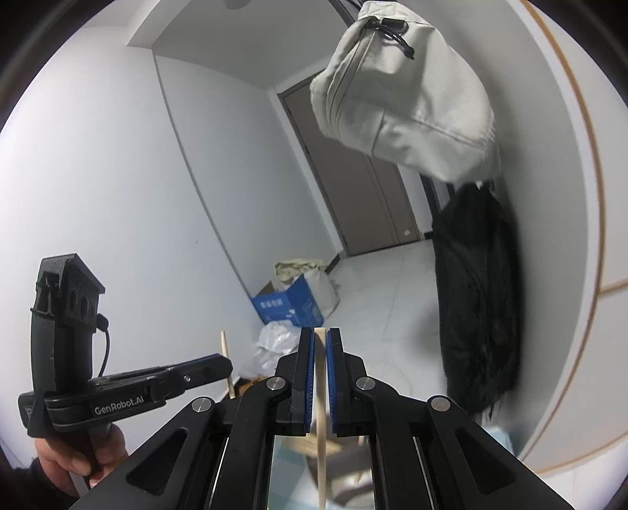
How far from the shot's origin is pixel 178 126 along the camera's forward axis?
44.89 inches

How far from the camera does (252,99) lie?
6.003 ft

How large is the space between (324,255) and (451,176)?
2.222m

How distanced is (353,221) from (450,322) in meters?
2.274

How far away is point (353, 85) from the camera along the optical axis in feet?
0.633

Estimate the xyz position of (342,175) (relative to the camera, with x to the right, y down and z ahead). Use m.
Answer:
(0.216, -1.017, 2.320)

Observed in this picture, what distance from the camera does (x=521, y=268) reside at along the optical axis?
0.935ft

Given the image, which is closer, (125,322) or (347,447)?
(347,447)

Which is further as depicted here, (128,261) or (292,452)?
(128,261)

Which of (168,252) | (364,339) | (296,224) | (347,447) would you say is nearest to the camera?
(347,447)

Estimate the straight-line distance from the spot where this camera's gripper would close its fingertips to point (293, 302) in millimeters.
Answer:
1295

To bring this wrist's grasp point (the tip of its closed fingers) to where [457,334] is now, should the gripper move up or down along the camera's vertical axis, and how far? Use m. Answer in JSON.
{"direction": "down", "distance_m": 0.056}

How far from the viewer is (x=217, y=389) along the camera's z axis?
3.549ft

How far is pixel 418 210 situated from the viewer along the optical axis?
2174mm

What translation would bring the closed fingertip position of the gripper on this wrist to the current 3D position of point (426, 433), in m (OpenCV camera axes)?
(0.033, 0.015, -0.068)

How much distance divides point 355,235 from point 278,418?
2603 mm

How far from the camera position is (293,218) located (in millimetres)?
2096

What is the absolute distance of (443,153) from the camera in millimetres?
218

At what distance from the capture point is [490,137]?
0.165 meters

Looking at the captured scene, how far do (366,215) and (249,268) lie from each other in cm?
141.3

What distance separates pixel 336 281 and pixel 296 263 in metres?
0.653

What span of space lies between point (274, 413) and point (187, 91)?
203.1cm

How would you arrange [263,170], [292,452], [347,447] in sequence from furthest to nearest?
[263,170]
[292,452]
[347,447]

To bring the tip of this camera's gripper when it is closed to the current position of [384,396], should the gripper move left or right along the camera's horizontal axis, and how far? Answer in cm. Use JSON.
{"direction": "right", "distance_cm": 2.0}

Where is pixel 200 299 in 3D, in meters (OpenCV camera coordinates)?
(-0.645, 0.123, 1.185)

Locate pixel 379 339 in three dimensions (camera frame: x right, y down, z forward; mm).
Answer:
(316, 345, 1261)

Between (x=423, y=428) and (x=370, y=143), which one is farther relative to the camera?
(x=370, y=143)
